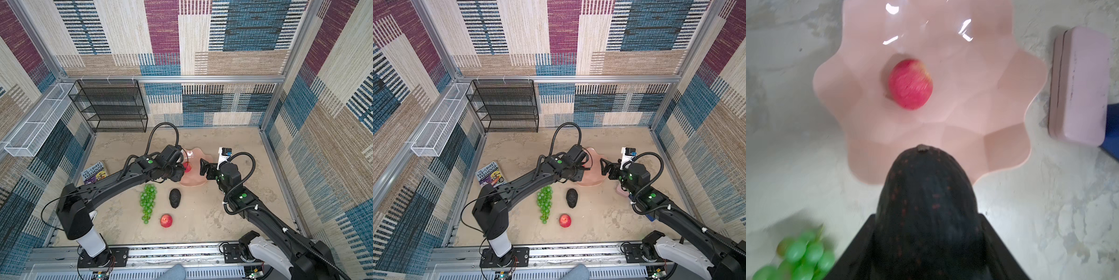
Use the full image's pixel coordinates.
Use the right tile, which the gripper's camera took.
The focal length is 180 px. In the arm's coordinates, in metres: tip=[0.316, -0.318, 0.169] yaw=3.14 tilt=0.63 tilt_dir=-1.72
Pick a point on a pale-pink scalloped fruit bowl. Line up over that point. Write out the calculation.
Pale-pink scalloped fruit bowl: at (991, 86)
Spot straight below the gripper: (924, 226)
Offset right in the picture ≈ 0.108 m
Offset up in the picture ≈ 0.122 m
Picture right, in the arm's axes = (cos(yaw), sin(yaw)) = (cos(3.14), sin(3.14)) = (-1.000, 0.002)
Picture up, in the arm's axes = (-sin(yaw), cos(yaw)) = (-0.002, -1.000)
Move = offset right · picture right + offset up · picture up = 0.108 · (-1.000, 0.002) + 0.122 · (-0.002, -1.000) = (-0.108, -0.122) m
Goal = tip + move = (0.316, -0.318) + (-0.108, -0.122) = (0.208, -0.440) m
Length of the move = √((-0.108)² + (-0.122)²) = 0.163 m
Lined up before the move (within 0.02 m)? 0.163 ≥ 0.02, so no
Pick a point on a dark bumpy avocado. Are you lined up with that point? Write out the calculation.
Dark bumpy avocado: at (923, 187)
Spot straight below the gripper: (924, 226)
Offset right in the picture ≈ -0.003 m
Offset up in the picture ≈ 0.023 m
Picture right, in the arm's axes = (cos(yaw), sin(yaw)) = (cos(3.14), sin(3.14)) = (-1.000, 0.002)
Picture up, in the arm's axes = (-sin(yaw), cos(yaw)) = (-0.002, -1.000)
Move = offset right · picture right + offset up · picture up = -0.003 · (-1.000, 0.002) + 0.023 · (-0.002, -1.000) = (0.003, -0.023) m
Goal = tip + move = (0.316, -0.318) + (0.003, -0.023) = (0.319, -0.341) m
Length of the move = √(0.003² + (-0.023)²) = 0.023 m
Lined up (within 0.02 m)? 0.023 ≥ 0.02, so no
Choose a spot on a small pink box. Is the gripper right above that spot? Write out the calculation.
Small pink box: at (1079, 86)
Spot straight below the gripper: (924, 226)
Offset right in the picture ≈ 0.236 m
Offset up in the picture ≈ 0.123 m
Picture right, in the arm's axes = (cos(yaw), sin(yaw)) = (cos(3.14), sin(3.14)) = (-1.000, 0.002)
Picture up, in the arm's axes = (-sin(yaw), cos(yaw)) = (-0.002, -1.000)
Move = offset right · picture right + offset up · picture up = 0.236 · (-1.000, 0.002) + 0.123 · (-0.002, -1.000) = (-0.236, -0.123) m
Goal = tip + move = (0.316, -0.318) + (-0.236, -0.123) = (0.080, -0.441) m
Length of the move = √((-0.236)² + (-0.123)²) = 0.266 m
Lined up (within 0.02 m)? 0.266 ≥ 0.02, so no
